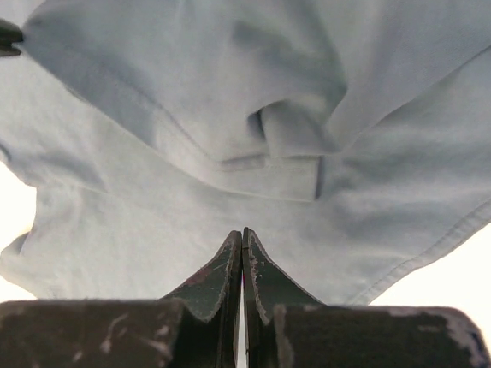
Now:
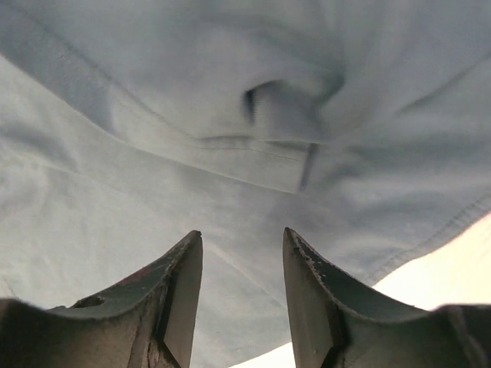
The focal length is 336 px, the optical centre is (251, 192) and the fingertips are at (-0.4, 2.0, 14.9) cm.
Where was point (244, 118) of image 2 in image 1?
[255, 138]
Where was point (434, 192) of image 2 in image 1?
[431, 201]
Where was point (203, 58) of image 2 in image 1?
[222, 81]
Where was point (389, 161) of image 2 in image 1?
[383, 172]
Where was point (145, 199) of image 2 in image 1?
[164, 215]
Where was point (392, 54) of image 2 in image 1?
[379, 66]
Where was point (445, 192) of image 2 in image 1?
[442, 201]
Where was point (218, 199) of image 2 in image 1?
[227, 213]
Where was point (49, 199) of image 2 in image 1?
[83, 216]
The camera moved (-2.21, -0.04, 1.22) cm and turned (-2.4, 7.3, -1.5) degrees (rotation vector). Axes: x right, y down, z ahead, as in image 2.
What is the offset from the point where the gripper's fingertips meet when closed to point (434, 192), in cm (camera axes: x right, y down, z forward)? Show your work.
Same point in image 1: (431, 201)
Lens distortion: small
Without the rotation = (431, 201) rotated by (2.4, -7.3, 1.5) degrees = (379, 191)
Parallax in x = 379 - 434 = -55 px
Pixels from centre = 379 - 251 = 128 px
Depth = (focal length · move right - pixels from centre · move ahead) / parallax = (336 · (-2.21) - 128 · 1.22) / (-55) = (-742.56 - 156.16) / (-55) = -898.72 / (-55) = 16.3 cm
Right of the camera = (x - centre x) · depth / focal length = (434 - 251) · 16.3 / 336 = 8.9 cm
Down from the camera = (y - centre y) · depth / focal length = (192 - 192) · 16.3 / 336 = 0.0 cm
From the fingertips = (right, down, depth) - fingertips = (8.9, 0.0, 16.3) - (-0.4, 2.0, 14.9) = (9.3, -2.0, 1.4) cm
Between the fingers? no
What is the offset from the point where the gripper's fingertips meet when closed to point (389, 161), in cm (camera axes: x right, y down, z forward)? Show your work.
Same point in image 1: (383, 172)
Lens distortion: small
Without the rotation = (383, 172) rotated by (2.4, -7.3, 1.5) degrees = (337, 162)
Parallax in x = 337 - 389 = -52 px
Pixels from centre = 337 - 251 = 86 px
Depth = (focal length · move right - pixels from centre · move ahead) / parallax = (336 · (-2.21) - 86 · 1.22) / (-52) = (-742.56 - 104.92) / (-52) = -847.48 / (-52) = 16.3 cm
Right of the camera = (x - centre x) · depth / focal length = (389 - 251) · 16.3 / 336 = 6.7 cm
Down from the camera = (y - centre y) · depth / focal length = (161 - 192) · 16.3 / 336 = -1.5 cm
From the fingertips = (right, down, depth) - fingertips = (6.7, -1.5, 16.3) - (-0.4, 2.0, 14.9) = (7.1, -3.5, 1.4) cm
Between the fingers? no
